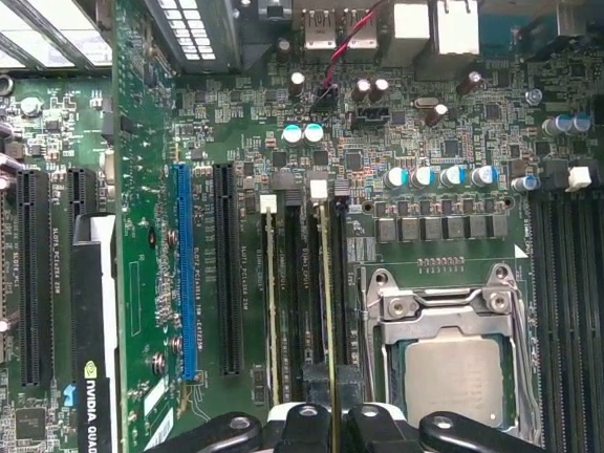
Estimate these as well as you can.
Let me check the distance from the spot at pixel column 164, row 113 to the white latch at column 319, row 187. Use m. 0.066 m
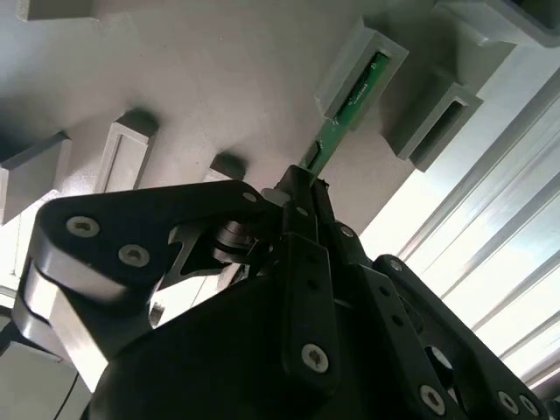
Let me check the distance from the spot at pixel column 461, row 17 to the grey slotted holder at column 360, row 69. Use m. 0.046 m
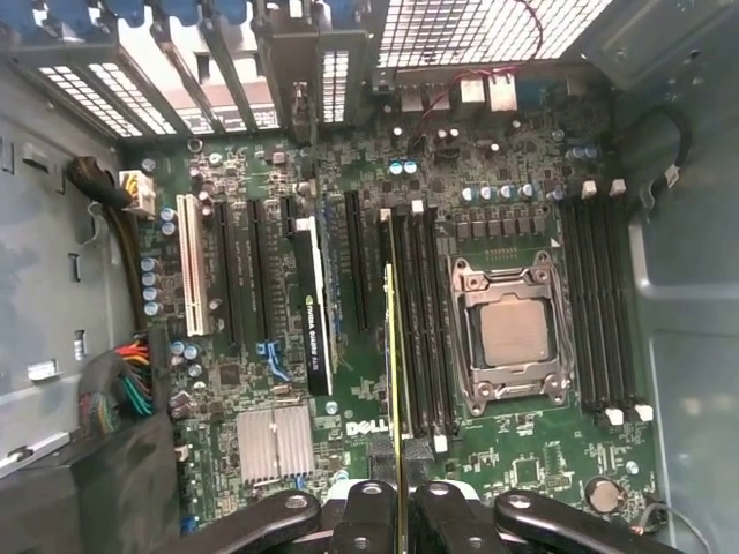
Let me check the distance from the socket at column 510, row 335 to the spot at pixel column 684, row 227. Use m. 0.120 m
